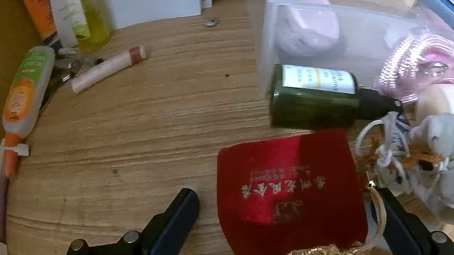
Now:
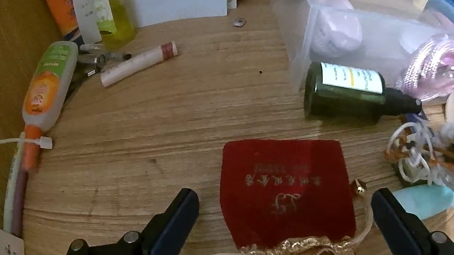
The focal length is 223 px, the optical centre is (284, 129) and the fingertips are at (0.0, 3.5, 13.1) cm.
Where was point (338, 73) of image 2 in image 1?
[302, 75]
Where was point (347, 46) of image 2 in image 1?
[319, 45]
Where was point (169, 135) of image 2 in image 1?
[130, 144]
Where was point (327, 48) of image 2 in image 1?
[298, 47]
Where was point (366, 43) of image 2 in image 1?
[345, 41]
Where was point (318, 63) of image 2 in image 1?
[280, 65]
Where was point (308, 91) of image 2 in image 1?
[272, 95]
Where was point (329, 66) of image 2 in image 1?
[292, 67]
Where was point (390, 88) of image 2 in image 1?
[365, 89]
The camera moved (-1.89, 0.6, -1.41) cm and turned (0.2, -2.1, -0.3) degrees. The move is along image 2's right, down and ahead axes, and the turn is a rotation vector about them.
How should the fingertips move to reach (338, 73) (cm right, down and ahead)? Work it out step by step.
In image 1: (302, 75)
Lens distortion: too large to triangulate
Depth by eye ≈ 13.6 cm
Right of the camera = (x - centre x) × depth / focal length = (338 - 284) × 13.6 / 223 = 3.3 cm
Down from the camera = (y - centre y) × depth / focal length = (73 - 129) × 13.6 / 223 = -3.4 cm
Offset = (right, down, depth) - fingertips = (3.3, -3.4, 13.6) - (0.0, 3.5, 13.1) = (3.3, -6.9, 0.5) cm
Between the fingers? no
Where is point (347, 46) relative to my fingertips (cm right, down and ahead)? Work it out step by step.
In image 1: (319, 45)
Lens distortion: too large to triangulate
Depth by eye ≈ 14.7 cm
Right of the camera ≈ 4.5 cm
Down from the camera ≈ -5.9 cm
Offset = (right, down, depth) - fingertips = (4.5, -5.9, 14.7) - (0.0, 3.5, 13.1) = (4.5, -9.4, 1.6) cm
Between the fingers? no
